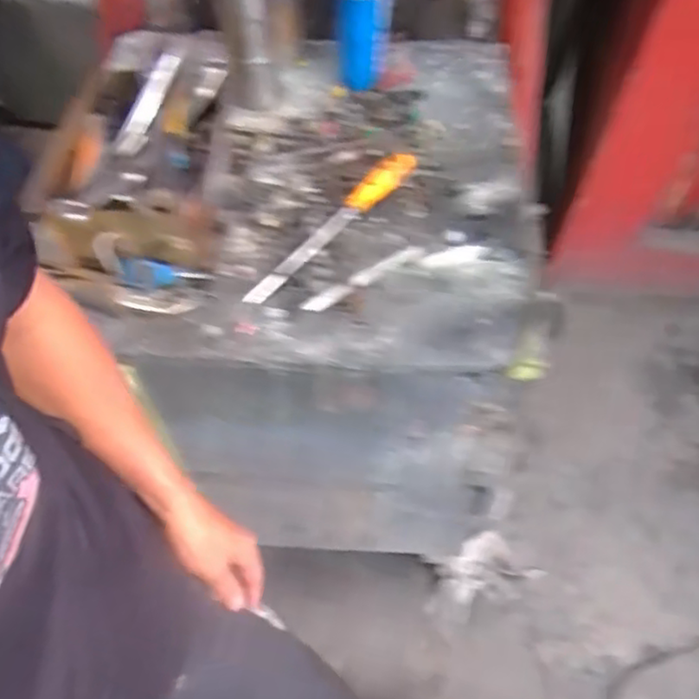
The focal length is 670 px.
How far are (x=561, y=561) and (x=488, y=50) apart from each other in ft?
3.29

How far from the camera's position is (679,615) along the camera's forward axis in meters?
1.35

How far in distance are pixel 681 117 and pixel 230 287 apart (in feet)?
3.52

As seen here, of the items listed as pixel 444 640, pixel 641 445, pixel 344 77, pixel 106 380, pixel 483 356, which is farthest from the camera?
pixel 641 445

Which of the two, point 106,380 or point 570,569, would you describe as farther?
point 570,569

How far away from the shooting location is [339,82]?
3.316 ft

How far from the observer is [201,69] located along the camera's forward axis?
848mm

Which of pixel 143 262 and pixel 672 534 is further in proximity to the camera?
pixel 672 534

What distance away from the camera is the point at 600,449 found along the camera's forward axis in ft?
5.02

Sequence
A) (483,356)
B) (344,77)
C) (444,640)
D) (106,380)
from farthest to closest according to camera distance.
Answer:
(444,640) → (344,77) → (483,356) → (106,380)

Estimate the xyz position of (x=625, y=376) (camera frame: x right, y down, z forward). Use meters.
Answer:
(0.679, 0.067, 1.652)

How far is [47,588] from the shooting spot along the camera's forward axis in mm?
322

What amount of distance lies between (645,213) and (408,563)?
0.97 m

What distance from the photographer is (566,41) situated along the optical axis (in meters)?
1.50

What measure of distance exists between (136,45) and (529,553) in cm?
119.8

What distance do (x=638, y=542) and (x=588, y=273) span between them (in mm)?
680

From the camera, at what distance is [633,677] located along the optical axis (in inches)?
50.67

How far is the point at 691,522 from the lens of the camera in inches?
57.30

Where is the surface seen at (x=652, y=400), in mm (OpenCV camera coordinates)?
(724, 123, 1606)

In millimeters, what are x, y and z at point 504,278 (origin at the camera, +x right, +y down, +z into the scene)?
(186, -85, 807)

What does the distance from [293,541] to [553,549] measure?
59.0 cm

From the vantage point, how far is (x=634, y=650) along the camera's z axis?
131.5 centimetres

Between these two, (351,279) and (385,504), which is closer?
(351,279)
